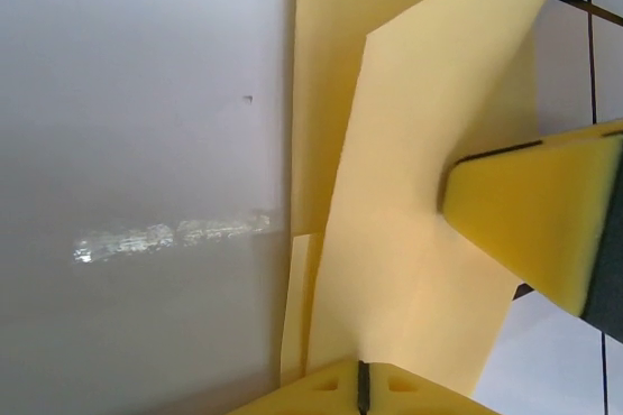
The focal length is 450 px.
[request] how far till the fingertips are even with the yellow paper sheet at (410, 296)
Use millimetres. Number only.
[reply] 21
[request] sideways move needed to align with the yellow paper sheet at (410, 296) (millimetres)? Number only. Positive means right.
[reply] 11
